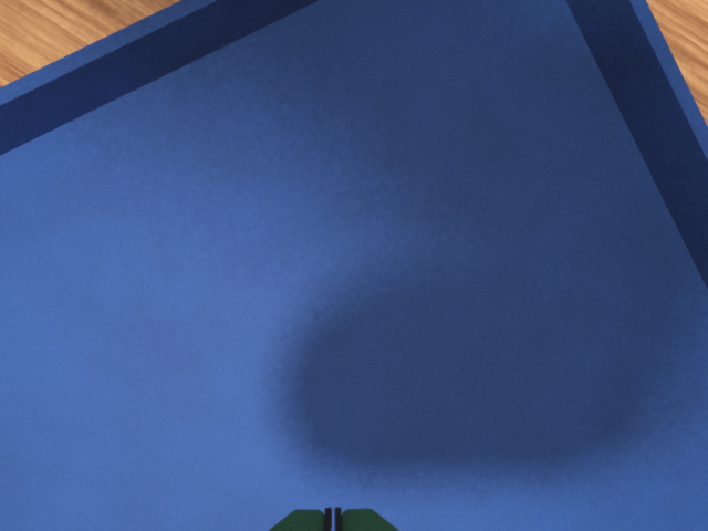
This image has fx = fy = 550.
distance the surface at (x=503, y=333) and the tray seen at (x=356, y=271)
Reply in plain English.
5.2 centimeters or so.
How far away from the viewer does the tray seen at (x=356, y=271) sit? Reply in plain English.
The camera is 17.7 centimeters from the tray seen at (x=356, y=271).
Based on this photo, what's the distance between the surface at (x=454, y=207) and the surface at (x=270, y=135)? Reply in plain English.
It comes to 6.3 centimeters.
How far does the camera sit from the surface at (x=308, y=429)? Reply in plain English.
That's 17.7 centimeters.
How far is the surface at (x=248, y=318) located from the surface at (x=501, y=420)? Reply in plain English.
Around 8.8 centimeters, point to point.
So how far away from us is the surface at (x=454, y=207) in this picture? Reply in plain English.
The depth is 17.8 centimeters.
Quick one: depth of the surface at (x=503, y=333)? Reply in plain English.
Looks like 17.9 centimeters.
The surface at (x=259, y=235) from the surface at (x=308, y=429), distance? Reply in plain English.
My estimate is 6.4 centimeters.
